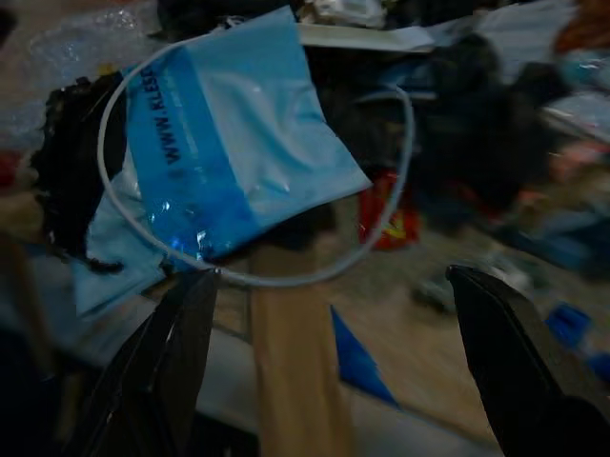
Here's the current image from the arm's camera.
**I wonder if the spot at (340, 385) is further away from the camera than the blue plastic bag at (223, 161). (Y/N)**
N

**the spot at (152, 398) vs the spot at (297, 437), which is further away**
The spot at (297, 437)

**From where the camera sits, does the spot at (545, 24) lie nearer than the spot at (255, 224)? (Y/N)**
N

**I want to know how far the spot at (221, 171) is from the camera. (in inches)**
About 9.5 inches

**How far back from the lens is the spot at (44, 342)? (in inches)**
About 33.2 inches

